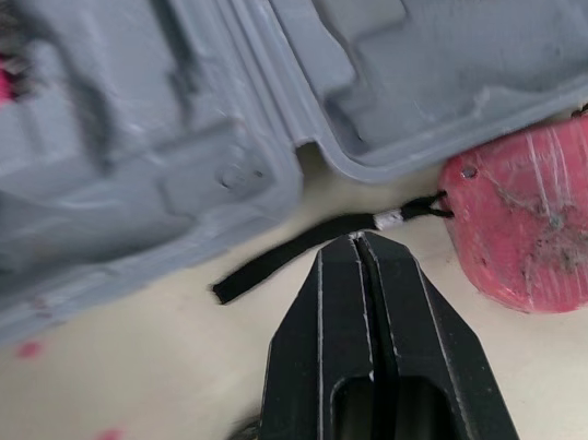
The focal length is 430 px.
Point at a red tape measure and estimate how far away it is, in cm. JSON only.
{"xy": [538, 228], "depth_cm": 13.2}
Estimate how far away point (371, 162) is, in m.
0.131
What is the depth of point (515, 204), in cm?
13.3
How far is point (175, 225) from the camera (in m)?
0.126
